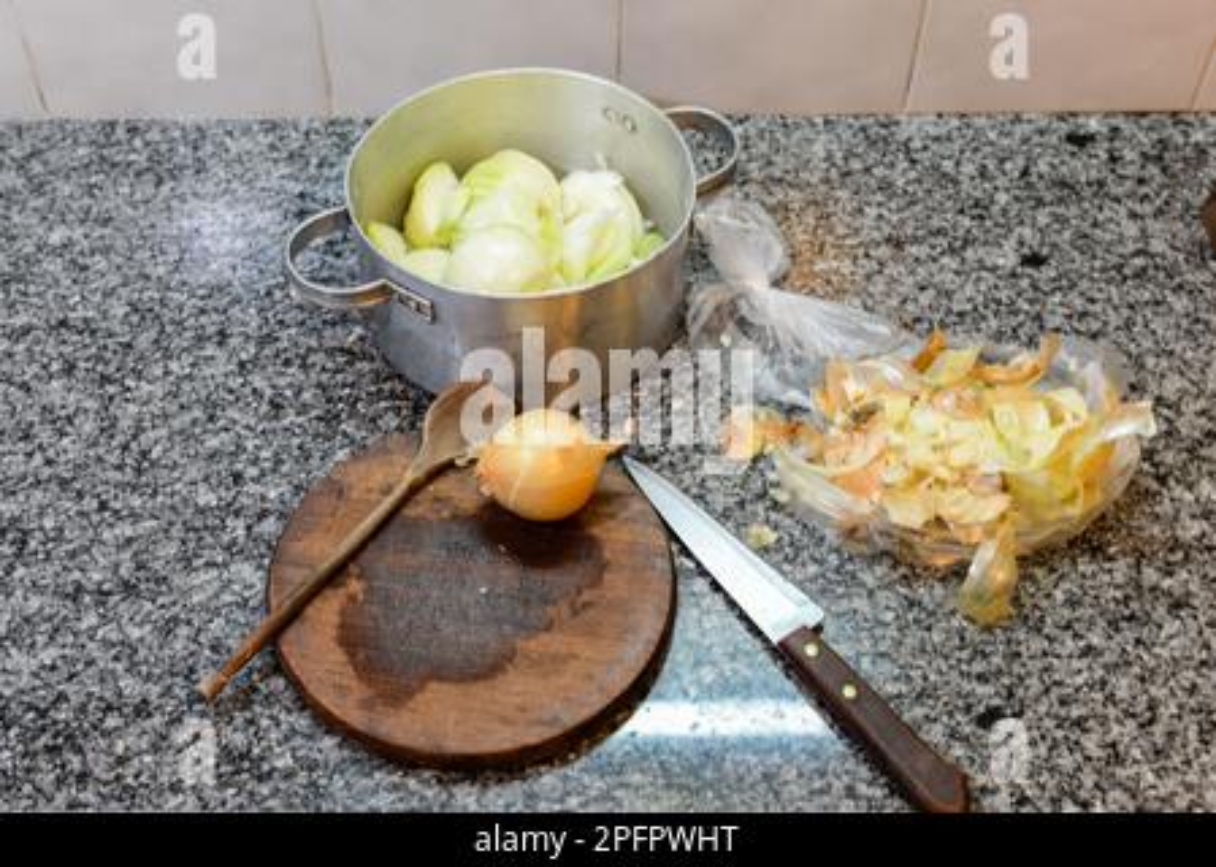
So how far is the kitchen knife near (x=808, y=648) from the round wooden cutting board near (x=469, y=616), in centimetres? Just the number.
18.6
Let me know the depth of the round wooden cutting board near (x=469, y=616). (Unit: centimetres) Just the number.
108.7
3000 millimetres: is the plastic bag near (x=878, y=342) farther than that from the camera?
no
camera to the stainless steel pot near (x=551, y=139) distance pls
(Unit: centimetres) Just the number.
128.4
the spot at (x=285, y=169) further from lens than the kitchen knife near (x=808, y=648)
yes
